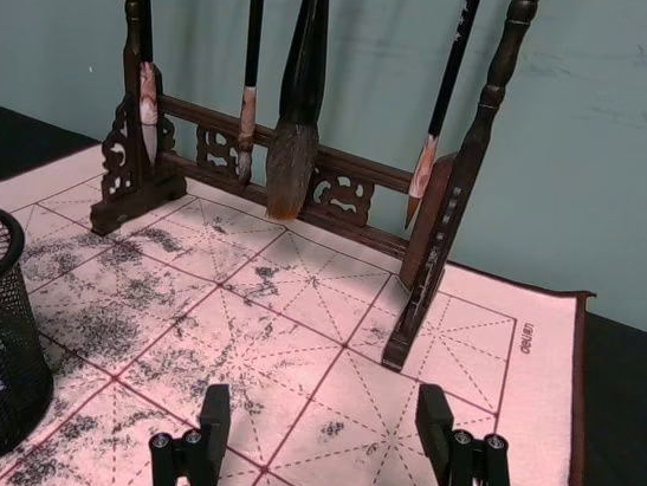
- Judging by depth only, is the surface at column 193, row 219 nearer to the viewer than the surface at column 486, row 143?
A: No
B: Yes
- A
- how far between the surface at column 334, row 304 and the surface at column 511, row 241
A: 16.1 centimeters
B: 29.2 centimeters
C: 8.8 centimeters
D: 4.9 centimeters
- A
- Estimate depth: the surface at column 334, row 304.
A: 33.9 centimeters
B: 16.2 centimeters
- A
